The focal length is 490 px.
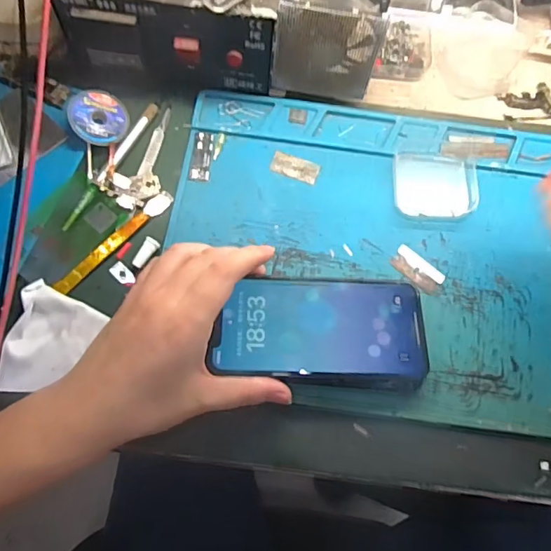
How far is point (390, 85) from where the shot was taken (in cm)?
43.8

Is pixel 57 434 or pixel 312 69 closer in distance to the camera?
pixel 57 434

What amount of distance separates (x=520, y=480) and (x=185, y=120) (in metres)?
0.361

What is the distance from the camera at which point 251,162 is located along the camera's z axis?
0.396 meters

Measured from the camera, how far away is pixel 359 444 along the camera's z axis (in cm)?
32.5

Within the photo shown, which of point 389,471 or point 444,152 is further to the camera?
point 444,152

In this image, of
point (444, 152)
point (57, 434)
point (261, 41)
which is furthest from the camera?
point (444, 152)

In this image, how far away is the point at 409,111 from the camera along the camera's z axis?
1.400ft

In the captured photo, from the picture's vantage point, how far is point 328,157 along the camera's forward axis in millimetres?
400

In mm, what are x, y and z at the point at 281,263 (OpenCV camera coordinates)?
(4, -9, 365)

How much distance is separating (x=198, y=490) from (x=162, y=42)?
18.29 inches

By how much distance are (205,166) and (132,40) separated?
0.106 m

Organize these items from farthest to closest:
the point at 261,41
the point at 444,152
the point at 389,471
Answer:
the point at 444,152 → the point at 261,41 → the point at 389,471

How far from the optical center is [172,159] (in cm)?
39.3

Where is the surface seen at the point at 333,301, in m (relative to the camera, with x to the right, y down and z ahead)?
(0.040, 0.018, 0.342)

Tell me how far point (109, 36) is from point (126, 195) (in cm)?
12.0

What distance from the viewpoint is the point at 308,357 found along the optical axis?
1.063ft

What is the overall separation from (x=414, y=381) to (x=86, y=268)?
244 millimetres

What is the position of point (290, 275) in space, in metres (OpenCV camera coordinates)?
(0.011, 0.000, 0.362)

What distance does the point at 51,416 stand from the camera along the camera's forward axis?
267 mm

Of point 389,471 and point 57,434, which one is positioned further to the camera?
point 389,471

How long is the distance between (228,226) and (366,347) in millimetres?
137

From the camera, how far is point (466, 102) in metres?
0.435
